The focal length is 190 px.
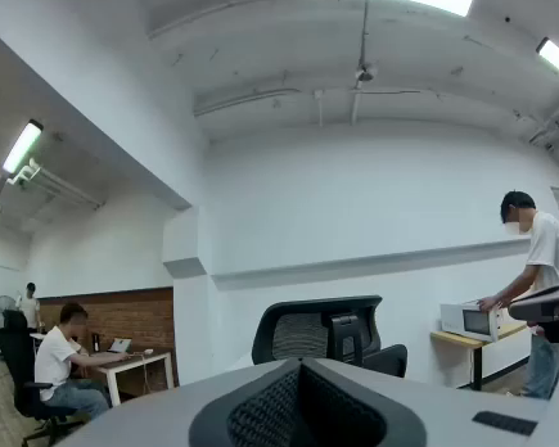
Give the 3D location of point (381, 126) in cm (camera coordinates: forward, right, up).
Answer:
(208.8, 117.3, 120.6)

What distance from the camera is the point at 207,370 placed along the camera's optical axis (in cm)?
140.7

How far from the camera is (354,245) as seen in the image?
5.323 ft

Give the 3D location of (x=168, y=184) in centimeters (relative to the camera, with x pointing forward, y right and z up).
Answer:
(156.0, -92.7, 35.1)

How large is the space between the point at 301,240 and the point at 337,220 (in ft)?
1.261

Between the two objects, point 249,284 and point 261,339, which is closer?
point 261,339

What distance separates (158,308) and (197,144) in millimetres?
1891

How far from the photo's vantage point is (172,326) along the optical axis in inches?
70.48

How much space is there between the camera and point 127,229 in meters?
2.326

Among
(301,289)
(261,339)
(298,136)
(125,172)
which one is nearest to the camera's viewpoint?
(261,339)

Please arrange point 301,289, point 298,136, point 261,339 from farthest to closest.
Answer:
point 298,136, point 301,289, point 261,339

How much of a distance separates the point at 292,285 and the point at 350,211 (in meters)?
0.886

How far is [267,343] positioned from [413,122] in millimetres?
2849

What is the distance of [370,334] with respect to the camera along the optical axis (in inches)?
16.54

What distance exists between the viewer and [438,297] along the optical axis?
4.521ft

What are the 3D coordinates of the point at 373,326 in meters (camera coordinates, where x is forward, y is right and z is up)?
(0.429, 0.249, -0.270)

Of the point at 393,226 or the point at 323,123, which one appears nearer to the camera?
the point at 393,226

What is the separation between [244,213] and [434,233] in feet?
6.117

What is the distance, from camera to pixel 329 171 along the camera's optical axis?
195.5cm

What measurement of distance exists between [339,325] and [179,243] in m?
1.783

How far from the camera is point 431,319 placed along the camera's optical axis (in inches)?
52.06

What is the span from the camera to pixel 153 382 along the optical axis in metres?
1.544
